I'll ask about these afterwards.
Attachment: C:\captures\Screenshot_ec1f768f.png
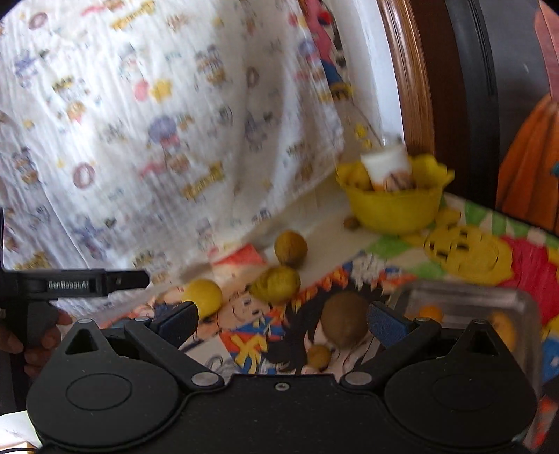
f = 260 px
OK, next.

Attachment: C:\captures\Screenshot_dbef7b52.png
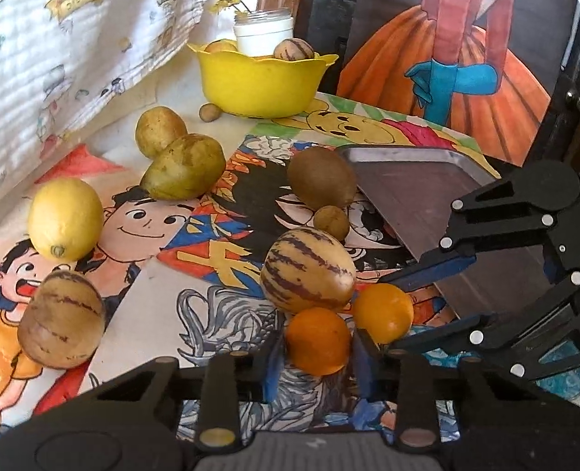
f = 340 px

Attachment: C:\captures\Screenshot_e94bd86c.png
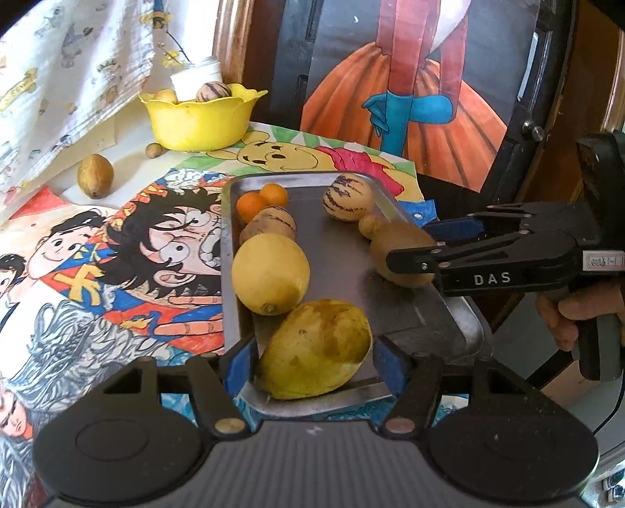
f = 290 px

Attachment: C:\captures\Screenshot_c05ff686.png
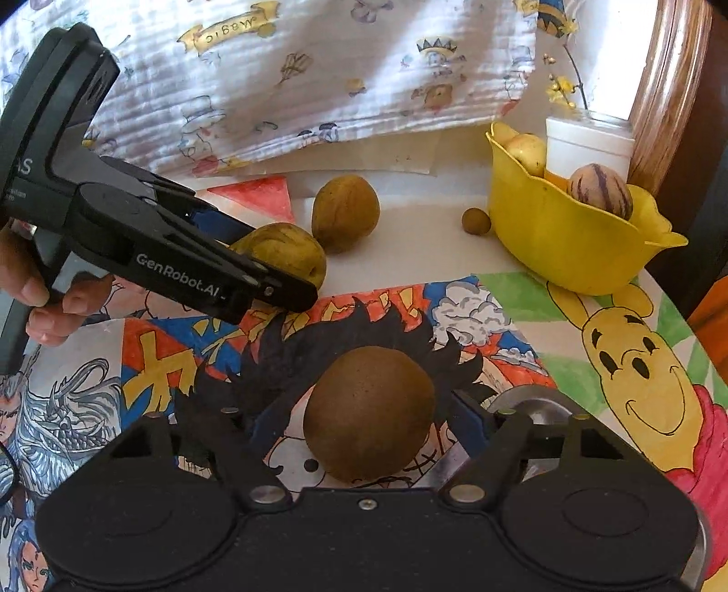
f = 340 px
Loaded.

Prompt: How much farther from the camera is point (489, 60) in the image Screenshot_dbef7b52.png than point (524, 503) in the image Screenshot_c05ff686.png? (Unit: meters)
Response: 0.636 meters

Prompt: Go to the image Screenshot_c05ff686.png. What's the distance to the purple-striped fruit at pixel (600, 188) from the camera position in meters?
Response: about 0.178 meters

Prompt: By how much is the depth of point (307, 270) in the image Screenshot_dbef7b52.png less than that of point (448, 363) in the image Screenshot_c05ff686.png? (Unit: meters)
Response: 0.045 meters

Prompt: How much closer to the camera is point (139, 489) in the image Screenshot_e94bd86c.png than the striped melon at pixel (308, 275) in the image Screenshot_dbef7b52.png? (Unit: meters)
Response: 0.129 meters

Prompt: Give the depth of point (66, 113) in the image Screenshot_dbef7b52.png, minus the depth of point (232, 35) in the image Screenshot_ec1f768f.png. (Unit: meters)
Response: -0.054 meters

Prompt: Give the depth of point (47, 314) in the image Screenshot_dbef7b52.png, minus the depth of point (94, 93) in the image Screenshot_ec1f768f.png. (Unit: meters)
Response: -0.113 meters

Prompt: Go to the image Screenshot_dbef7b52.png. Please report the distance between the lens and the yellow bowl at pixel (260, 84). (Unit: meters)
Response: about 0.408 meters

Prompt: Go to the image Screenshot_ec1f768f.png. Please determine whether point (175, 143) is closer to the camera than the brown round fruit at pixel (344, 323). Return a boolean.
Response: false

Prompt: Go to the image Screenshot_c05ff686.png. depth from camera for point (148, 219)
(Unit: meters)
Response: about 0.105 meters

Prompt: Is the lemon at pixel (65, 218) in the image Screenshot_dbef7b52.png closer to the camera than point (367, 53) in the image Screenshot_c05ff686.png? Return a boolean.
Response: true

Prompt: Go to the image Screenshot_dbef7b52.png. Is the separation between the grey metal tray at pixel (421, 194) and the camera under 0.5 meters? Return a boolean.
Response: true

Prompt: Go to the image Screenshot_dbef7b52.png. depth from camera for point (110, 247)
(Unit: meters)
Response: about 0.219 meters

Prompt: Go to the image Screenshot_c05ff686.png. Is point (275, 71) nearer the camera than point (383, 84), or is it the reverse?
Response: point (275, 71)

